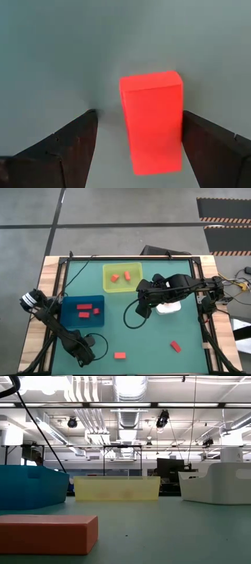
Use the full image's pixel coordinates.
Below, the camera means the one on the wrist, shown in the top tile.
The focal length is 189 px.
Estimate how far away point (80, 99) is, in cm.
10.5
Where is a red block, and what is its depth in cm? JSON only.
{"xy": [151, 121], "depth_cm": 9.2}
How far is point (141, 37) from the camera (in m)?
0.090
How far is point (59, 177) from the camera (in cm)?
5.7
